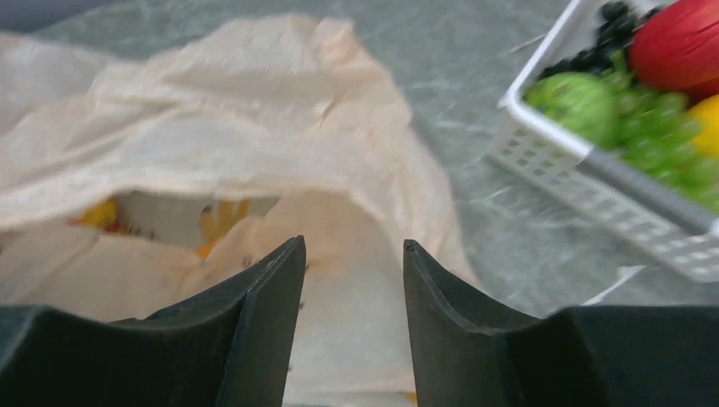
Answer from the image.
Say the white basket located at [670, 226] is blown leftward. Does it drift toward the middle or the edge of the image? The middle
Suppose the red fruit located at [675, 47] gets flicked horizontally so it leaves the picture as soon as possible. Does it go right or left? Right
